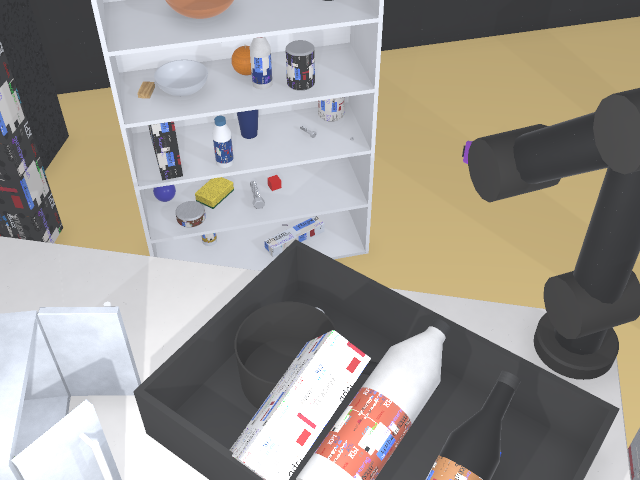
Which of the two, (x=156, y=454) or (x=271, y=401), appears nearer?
(x=271, y=401)

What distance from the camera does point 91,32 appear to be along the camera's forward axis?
2923mm

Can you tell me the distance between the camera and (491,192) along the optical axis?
1222 mm

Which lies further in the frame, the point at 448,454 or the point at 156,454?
the point at 156,454

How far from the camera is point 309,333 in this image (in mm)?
1329

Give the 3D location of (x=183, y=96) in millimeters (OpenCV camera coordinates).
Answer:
(-355, -373, 1966)

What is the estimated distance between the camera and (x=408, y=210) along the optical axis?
8.438 ft

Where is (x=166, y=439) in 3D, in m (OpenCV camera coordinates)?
(-0.238, 0.309, 1.174)

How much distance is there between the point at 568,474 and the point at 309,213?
4.065 ft

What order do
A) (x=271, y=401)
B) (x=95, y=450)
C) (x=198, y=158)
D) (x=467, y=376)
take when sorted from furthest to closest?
1. (x=198, y=158)
2. (x=467, y=376)
3. (x=271, y=401)
4. (x=95, y=450)

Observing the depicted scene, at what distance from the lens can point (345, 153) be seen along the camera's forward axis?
2122mm

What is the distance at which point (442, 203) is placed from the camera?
8.518 ft

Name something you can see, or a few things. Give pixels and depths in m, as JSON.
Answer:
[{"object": "bottle", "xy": [381, 410], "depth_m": 1.038}]

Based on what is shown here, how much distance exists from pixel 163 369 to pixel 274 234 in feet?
4.372

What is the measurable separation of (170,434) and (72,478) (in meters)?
0.157

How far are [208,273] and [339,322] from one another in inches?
11.05

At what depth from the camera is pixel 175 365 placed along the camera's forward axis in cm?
118.3

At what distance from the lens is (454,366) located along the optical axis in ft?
4.194
